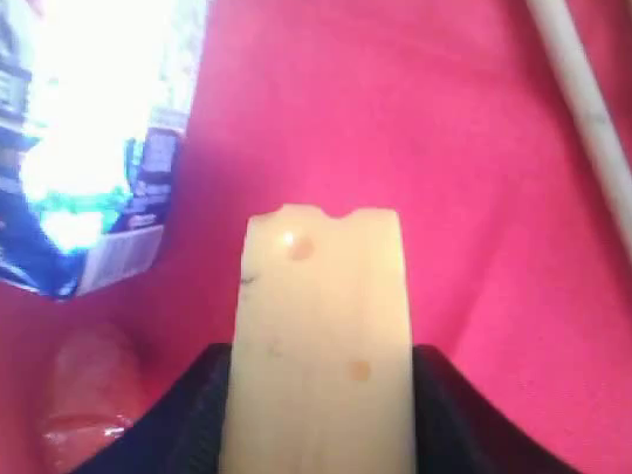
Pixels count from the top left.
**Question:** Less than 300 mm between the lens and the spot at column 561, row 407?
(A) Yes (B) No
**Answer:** A

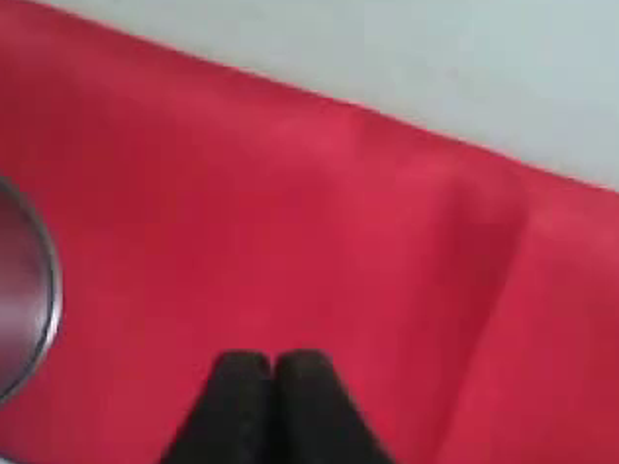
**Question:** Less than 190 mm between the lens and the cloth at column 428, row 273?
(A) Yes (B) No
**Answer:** B

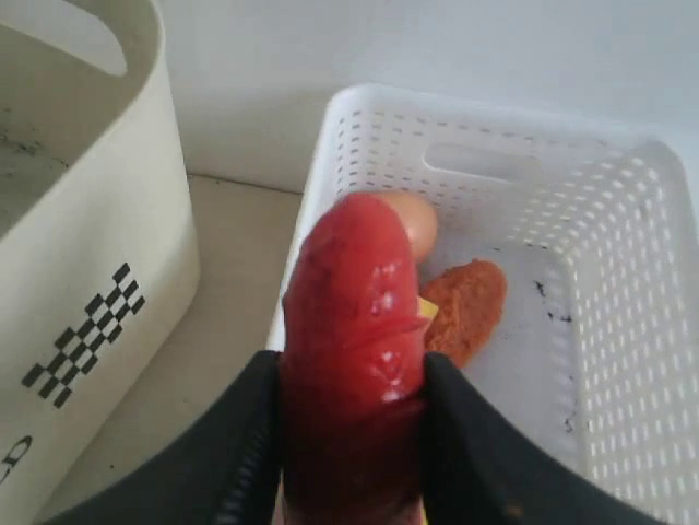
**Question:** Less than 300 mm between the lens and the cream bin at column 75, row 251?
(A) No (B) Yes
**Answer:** B

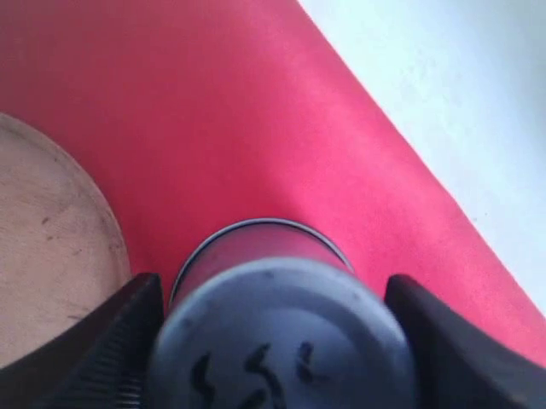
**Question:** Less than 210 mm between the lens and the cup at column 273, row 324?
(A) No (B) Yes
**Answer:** B

